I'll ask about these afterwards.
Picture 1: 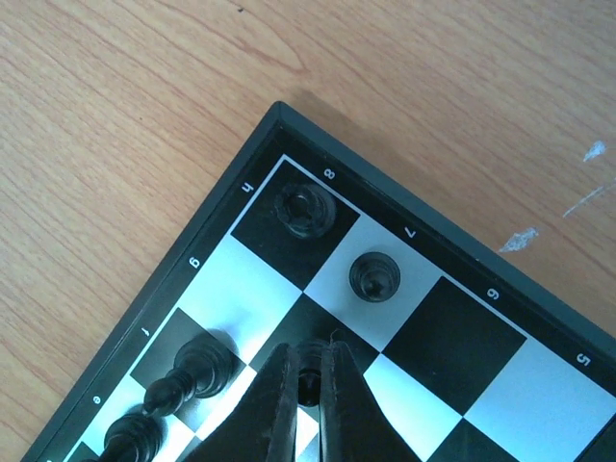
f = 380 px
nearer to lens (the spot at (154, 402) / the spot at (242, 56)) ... spot at (154, 402)
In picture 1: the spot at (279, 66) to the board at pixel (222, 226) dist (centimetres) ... 6.5
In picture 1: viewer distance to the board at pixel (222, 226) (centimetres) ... 12.9
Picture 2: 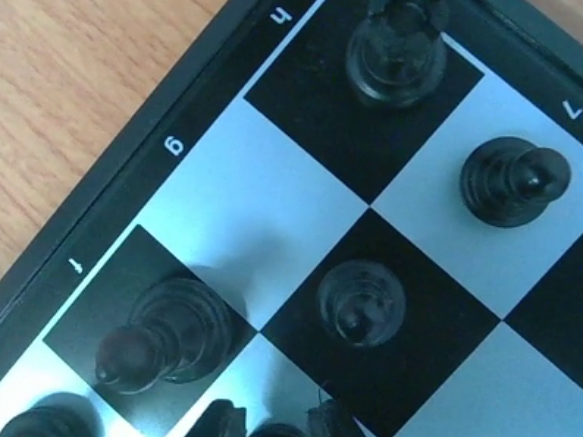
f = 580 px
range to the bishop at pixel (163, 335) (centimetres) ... 8.7
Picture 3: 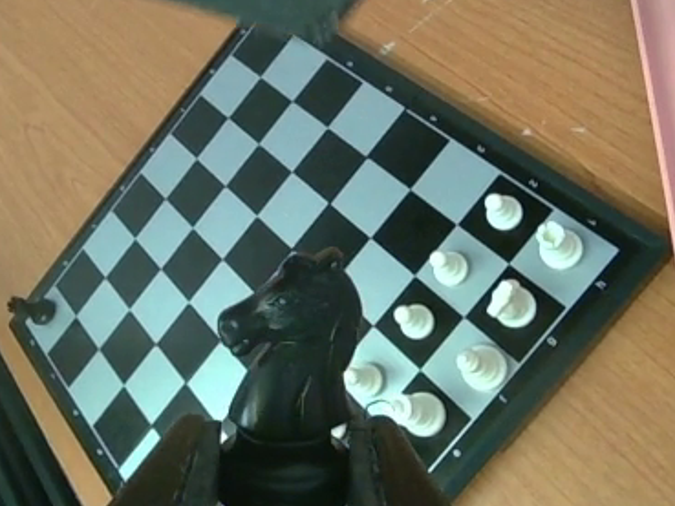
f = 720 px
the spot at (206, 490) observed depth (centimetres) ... 7.5
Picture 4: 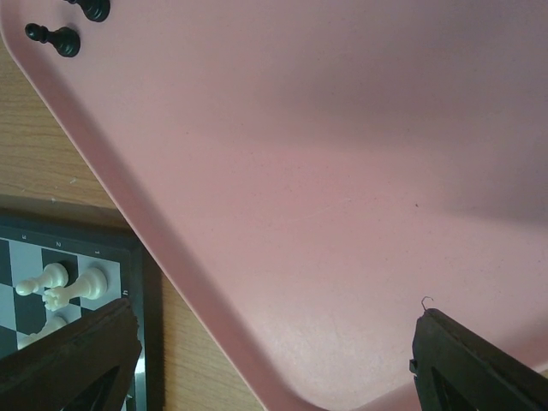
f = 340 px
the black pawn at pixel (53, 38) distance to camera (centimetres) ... 17.9
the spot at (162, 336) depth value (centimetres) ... 19.8
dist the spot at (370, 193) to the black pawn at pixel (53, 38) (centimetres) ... 18.5
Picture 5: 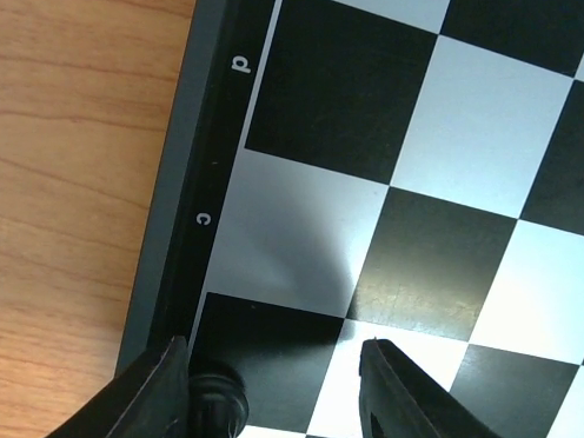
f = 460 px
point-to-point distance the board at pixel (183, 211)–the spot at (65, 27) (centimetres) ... 4.7
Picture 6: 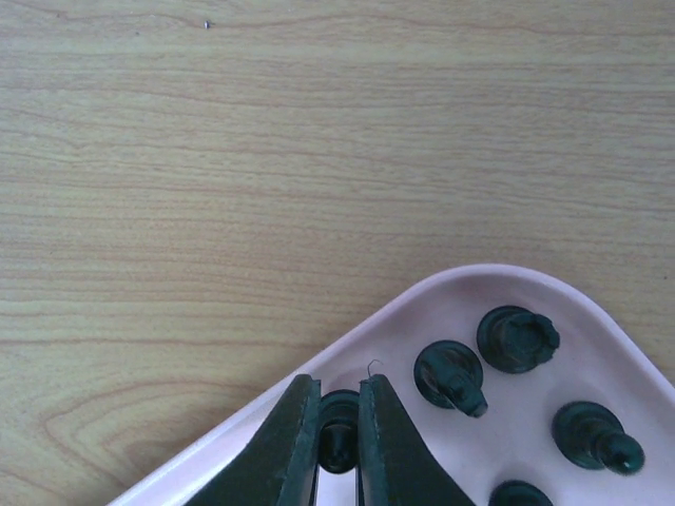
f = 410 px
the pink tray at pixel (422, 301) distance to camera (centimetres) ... 11.1
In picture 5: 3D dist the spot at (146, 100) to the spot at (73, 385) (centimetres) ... 7.5
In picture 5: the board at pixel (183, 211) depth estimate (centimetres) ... 9.3
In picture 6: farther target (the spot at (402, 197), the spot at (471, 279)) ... spot at (402, 197)
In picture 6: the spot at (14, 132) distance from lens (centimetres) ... 17.1
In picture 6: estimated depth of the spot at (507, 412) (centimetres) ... 10.7
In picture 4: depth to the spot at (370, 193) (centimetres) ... 14.0
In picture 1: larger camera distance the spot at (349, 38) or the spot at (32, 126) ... spot at (32, 126)
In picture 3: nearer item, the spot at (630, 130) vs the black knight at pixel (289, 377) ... black knight at pixel (289, 377)
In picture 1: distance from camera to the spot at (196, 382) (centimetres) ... 11.3
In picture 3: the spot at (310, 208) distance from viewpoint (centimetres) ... 38.8
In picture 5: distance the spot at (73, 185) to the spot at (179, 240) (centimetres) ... 3.1
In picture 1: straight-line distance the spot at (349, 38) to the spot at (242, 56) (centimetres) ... 4.2
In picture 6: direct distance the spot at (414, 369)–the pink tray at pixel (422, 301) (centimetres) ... 1.9
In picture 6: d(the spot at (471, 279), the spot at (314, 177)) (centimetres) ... 6.1
